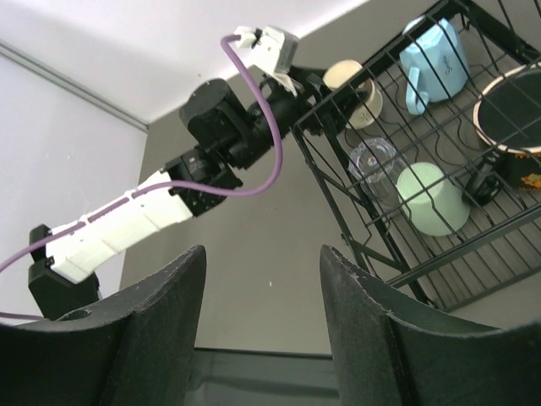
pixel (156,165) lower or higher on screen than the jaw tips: Higher.
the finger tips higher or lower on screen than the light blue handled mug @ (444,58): Lower.
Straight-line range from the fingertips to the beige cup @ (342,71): 41.5 centimetres.
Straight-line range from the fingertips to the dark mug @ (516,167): 35.1 centimetres.
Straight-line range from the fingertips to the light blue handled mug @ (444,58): 44.4 centimetres.
